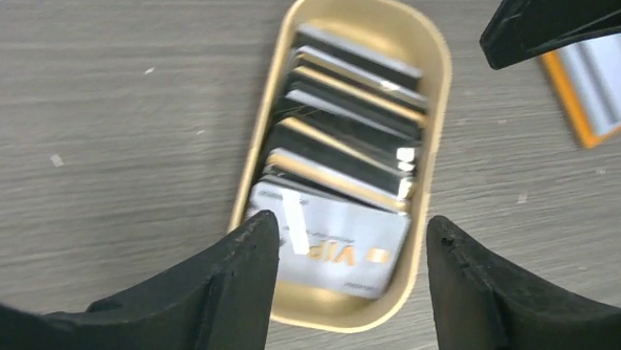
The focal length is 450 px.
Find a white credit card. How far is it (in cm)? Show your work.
Location: (340, 236)
Endpoints: (312, 285), (332, 198)
Span in pixels = √((332 - 312)² + (285 - 198)²) = 89 px
Actual span ≈ 5.2 cm
Depth = focal length · actual span / span in pixels = 450 · 5.2 / 89 = 26.3 cm
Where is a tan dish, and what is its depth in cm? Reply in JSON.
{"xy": [356, 14], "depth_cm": 27.8}
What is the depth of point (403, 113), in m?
0.274
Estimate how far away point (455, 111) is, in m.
0.320
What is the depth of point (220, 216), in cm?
26.5
